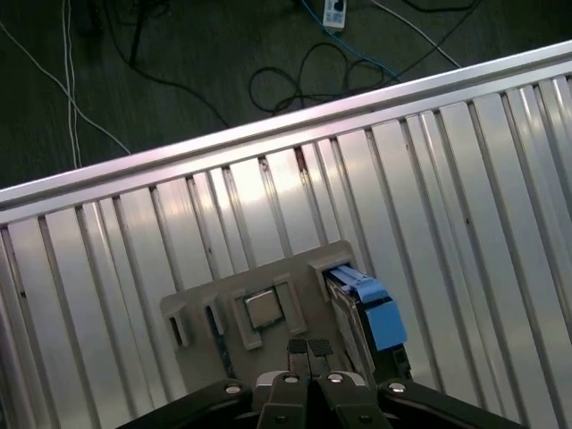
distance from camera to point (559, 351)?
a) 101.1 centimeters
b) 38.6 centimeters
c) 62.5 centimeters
b)
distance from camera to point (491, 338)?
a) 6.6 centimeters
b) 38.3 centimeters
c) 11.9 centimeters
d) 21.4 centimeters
b)
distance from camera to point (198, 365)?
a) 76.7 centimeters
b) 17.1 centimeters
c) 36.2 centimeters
c)
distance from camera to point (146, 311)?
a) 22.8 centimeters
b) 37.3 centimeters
b)
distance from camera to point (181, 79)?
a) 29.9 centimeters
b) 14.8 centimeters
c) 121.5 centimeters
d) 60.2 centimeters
c)
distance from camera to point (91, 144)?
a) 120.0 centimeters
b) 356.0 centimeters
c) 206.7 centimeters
a)
